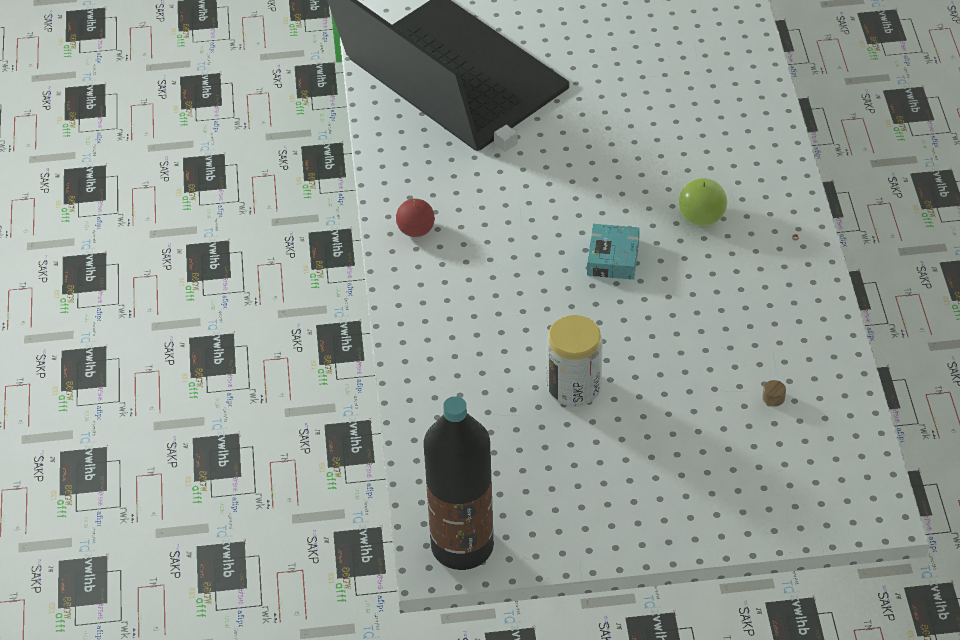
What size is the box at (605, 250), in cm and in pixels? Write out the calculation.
Actual size ≈ 7.2 cm
Edge pixels: (589, 249), (636, 253)
Size in pixels = sqrt((636 - 589)^2 + (253 - 249)^2) = 47 px
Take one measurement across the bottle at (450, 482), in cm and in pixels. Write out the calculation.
Actual size ≈ 8.6 cm
Edge pixels: (426, 484), (491, 481)
Size in pixels = sqrt((491 - 426)^2 + (484 - 481)^2) = 65 px
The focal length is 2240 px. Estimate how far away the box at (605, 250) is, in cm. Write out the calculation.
Depth = focal length * actual size / size in pixels = 2240 * 7.2 / 47 = 343.1 cm
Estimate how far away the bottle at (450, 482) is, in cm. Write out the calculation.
Depth = focal length * actual size / size in pixels = 2240 * 8.6 / 65 = 296.4 cm
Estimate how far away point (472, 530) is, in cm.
302.8
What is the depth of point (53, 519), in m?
4.075
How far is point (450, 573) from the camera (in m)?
3.091
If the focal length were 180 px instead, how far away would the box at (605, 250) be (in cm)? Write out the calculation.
Depth = focal length * actual size / size in pixels = 180 * 7.2 / 47 = 27.6 cm
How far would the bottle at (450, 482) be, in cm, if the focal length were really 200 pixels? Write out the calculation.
Depth = focal length * actual size / size in pixels = 200 * 8.6 / 65 = 26.5 cm
